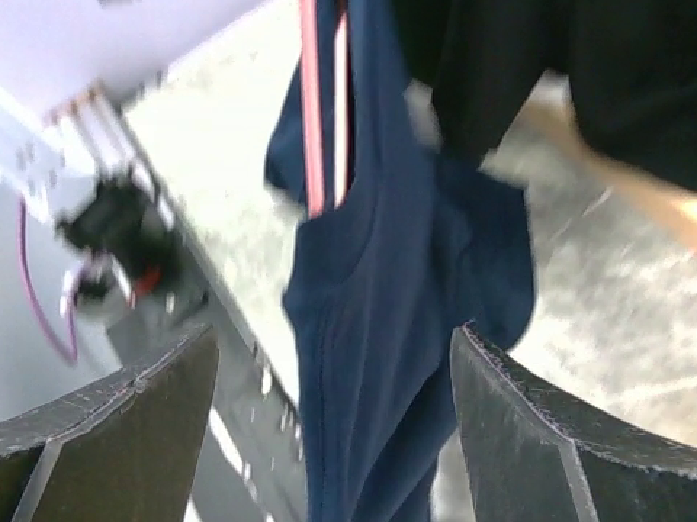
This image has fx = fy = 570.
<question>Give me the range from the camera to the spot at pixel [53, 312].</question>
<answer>0.646 metres</answer>
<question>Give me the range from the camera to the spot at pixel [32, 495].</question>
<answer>0.065 metres</answer>
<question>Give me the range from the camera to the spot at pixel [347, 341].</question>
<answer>0.197 metres</answer>
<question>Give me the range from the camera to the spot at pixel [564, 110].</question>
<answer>0.537 metres</answer>
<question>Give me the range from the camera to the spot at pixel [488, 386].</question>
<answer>0.106 metres</answer>
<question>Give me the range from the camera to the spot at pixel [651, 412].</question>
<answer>0.460 metres</answer>
